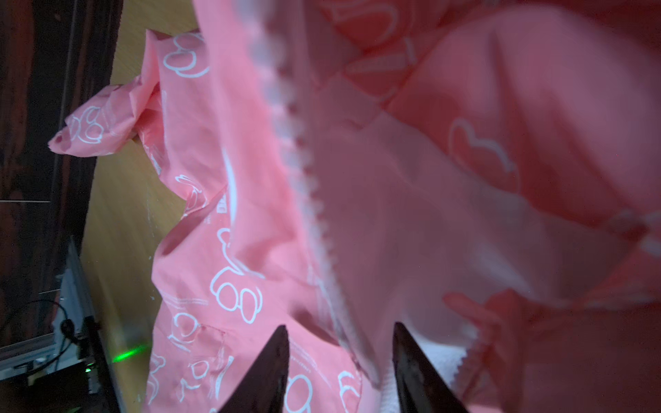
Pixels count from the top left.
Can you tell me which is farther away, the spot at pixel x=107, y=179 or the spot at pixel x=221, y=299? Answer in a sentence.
The spot at pixel x=107, y=179 is the farther one.
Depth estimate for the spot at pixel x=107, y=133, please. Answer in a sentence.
I'd estimate 24.2 centimeters.
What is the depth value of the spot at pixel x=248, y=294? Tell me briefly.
Roughly 16.1 centimeters.
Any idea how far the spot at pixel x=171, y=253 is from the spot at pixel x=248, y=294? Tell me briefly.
Roughly 6.4 centimeters.
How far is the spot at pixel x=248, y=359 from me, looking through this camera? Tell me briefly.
Estimated at 17.2 centimeters.
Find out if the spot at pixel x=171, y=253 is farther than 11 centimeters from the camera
yes
